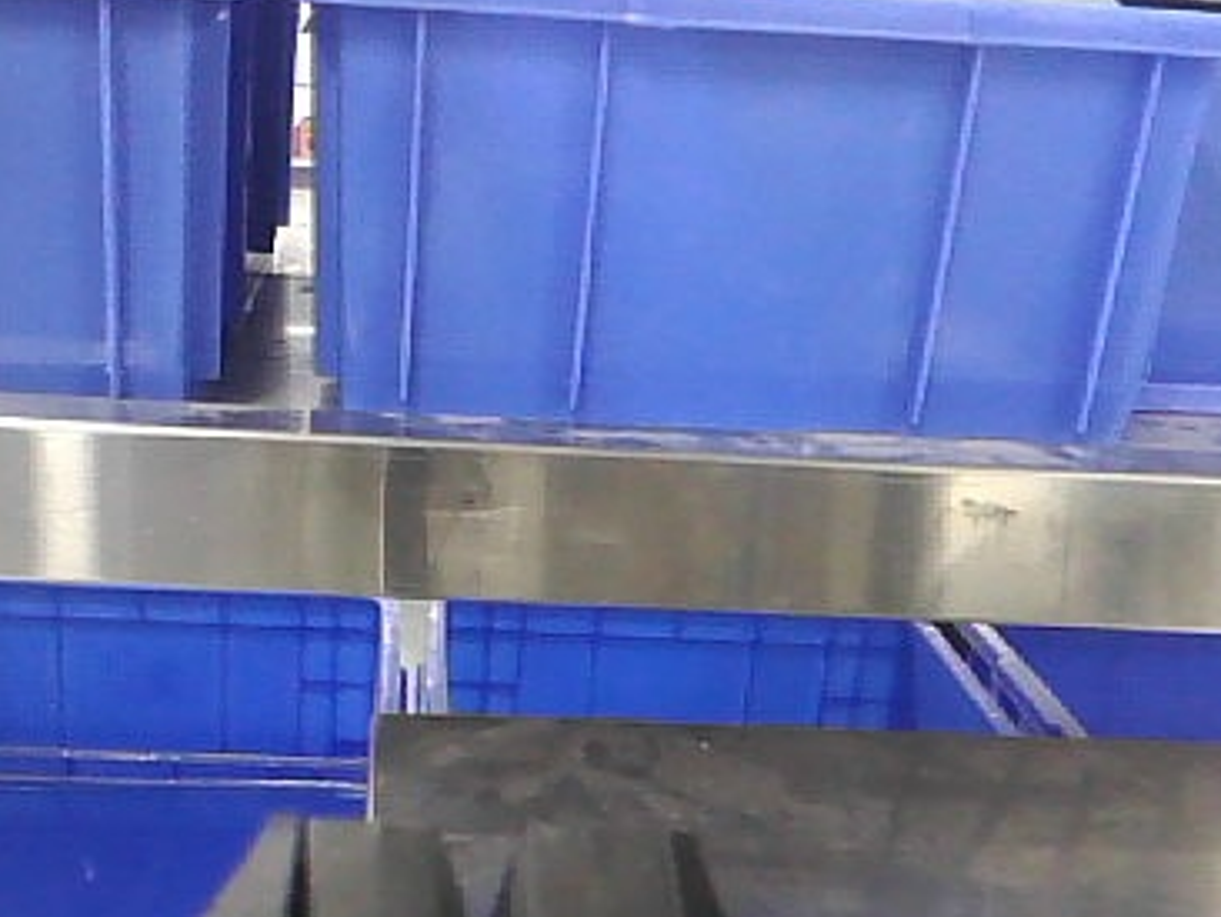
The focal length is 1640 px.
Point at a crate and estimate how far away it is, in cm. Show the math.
Location: (692, 201)
Opposite edges: (322, 182), (1171, 234)
Span in the image = sqrt((1171 - 322)**2 + (234 - 182)**2) = 851 px
Physical span ~ 32.7 cm
Depth = focal length * physical span / span in the image = 1640 * 32.7 / 851 = 63.0 cm
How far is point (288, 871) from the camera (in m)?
0.11
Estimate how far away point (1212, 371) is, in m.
0.73
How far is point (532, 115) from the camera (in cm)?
58.8
